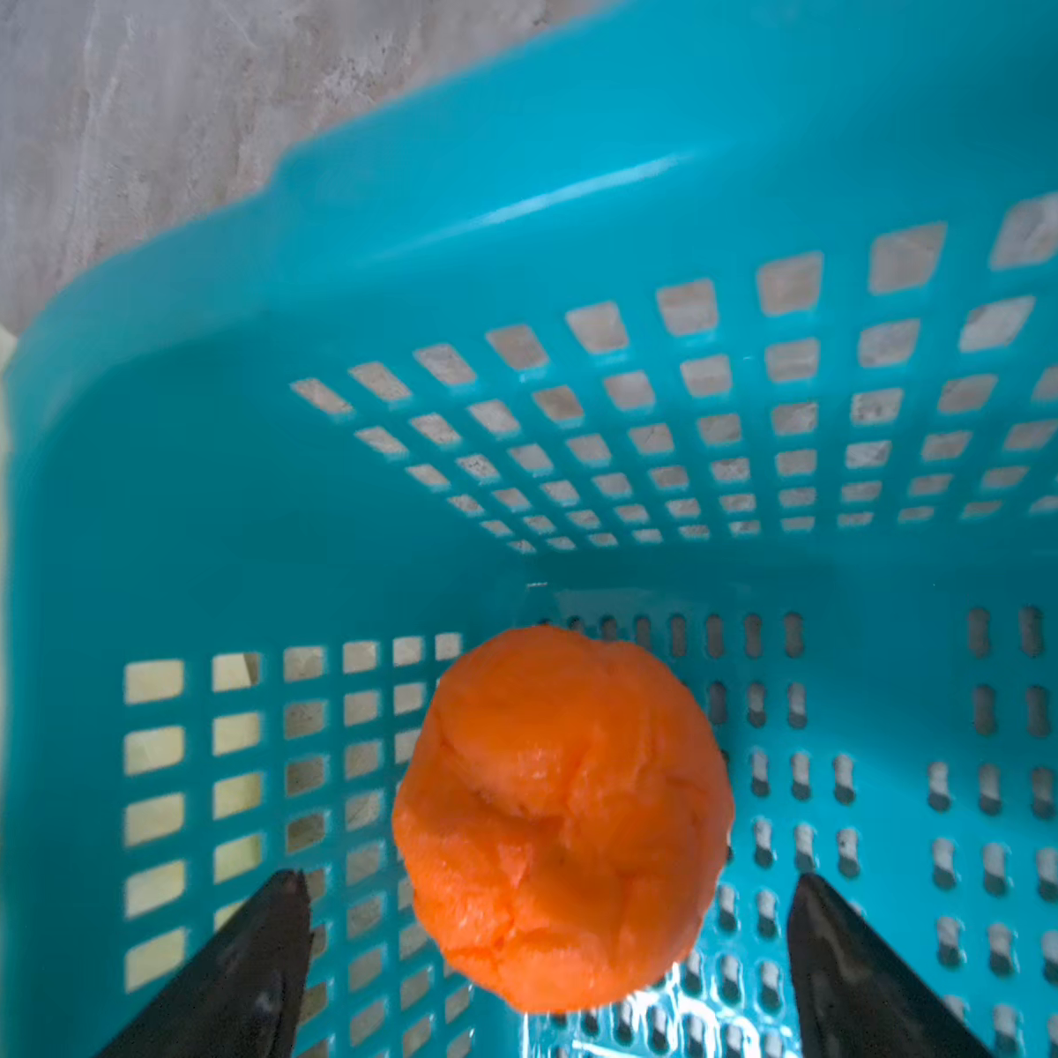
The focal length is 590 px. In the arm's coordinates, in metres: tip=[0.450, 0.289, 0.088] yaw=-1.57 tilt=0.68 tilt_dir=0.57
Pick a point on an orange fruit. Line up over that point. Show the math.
Orange fruit: at (561, 817)
Going straight down, the gripper lands at: (573, 871)
Gap right in the image ~ -0.002 m
Gap up in the image ~ 0.008 m
Image right, in the arm's axes = (cos(yaw), sin(yaw)) = (cos(-1.57), sin(-1.57)) = (0.001, -1.000)
Image up, in the arm's axes = (-sin(yaw), cos(yaw)) = (1.000, 0.001)
Move = gap right * image right + gap up * image up = -0.002 * (0.001, -1.000) + 0.008 * (1.000, 0.001) = (0.008, 0.002) m
Goal = tip + move = (0.450, 0.289) + (0.008, 0.002) = (0.458, 0.291) m
Length of the move = sqrt(0.008**2 + 0.002**2) = 0.008 m
Lined up before the move (within 0.02 m)? 0.008 < 0.02, so yes
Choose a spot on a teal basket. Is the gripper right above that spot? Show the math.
Teal basket: at (468, 275)
Going straight down, the gripper lands at: (573, 871)
Gap right in the image ~ 0.009 m (as if seen from straight overhead; perspective puts the point's pixel left of the landing spot)
Gap up in the image ~ 0.075 m
Image right, in the arm's axes = (cos(yaw), sin(yaw)) = (cos(-1.57), sin(-1.57)) = (0.001, -1.000)
Image up, in the arm's axes = (-sin(yaw), cos(yaw)) = (1.000, 0.001)
Move = gap right * image right + gap up * image up = 0.009 * (0.001, -1.000) + 0.075 * (1.000, 0.001) = (0.075, -0.009) m
Goal = tip + move = (0.450, 0.289) + (0.075, -0.009) = (0.525, 0.280) m
Length of the move = sqrt(0.075**2 + (-0.009)**2) = 0.076 m
Lined up (within 0.02 m)? 0.076 >= 0.02, so no
